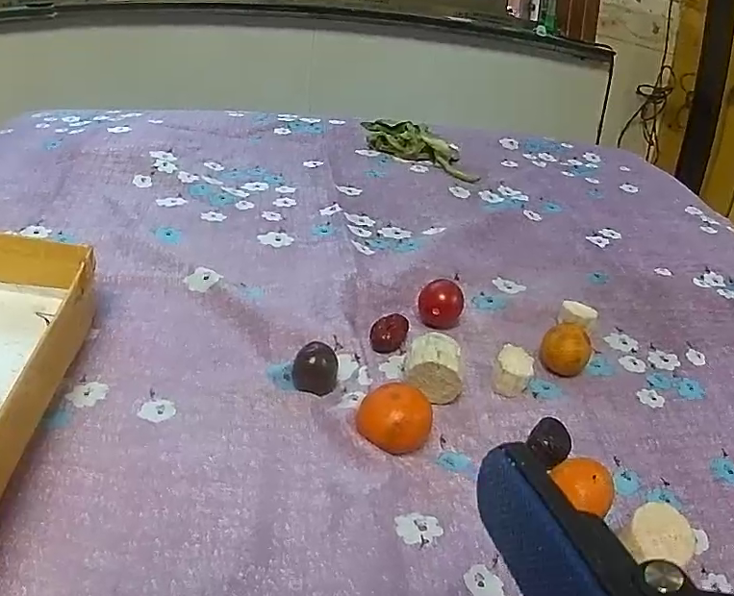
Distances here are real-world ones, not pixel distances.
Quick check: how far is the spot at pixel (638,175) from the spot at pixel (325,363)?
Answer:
That's roughly 62.4 centimeters.
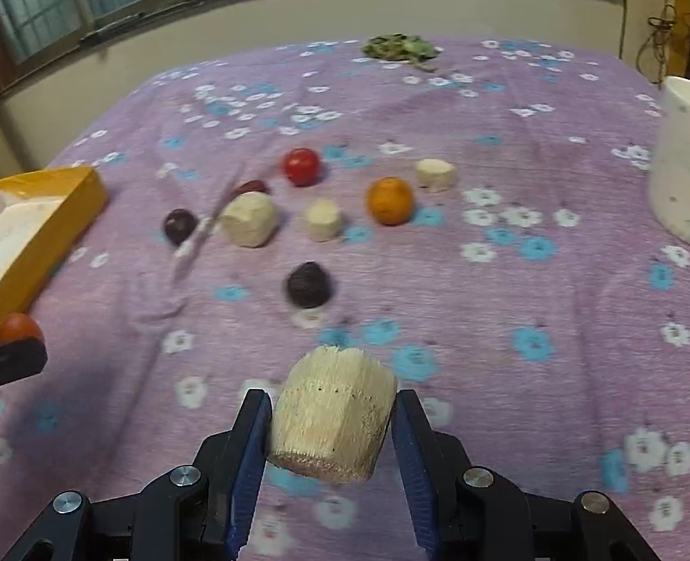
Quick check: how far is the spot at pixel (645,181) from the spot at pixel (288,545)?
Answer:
That's roughly 37.2 centimeters.
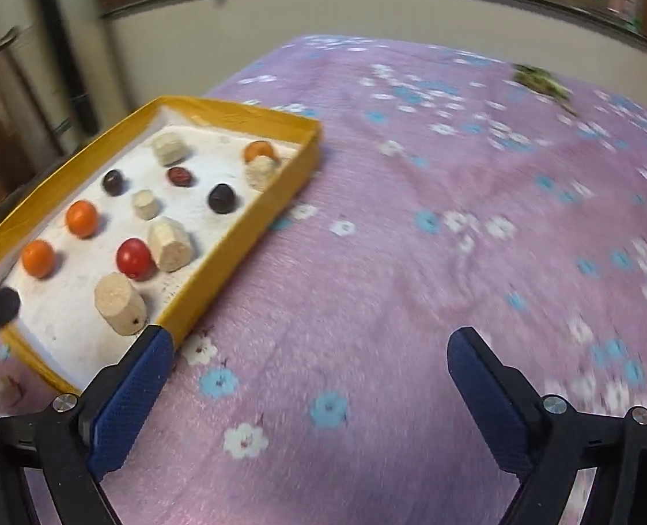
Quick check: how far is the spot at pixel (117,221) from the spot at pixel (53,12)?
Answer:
That's roughly 165.4 centimeters.
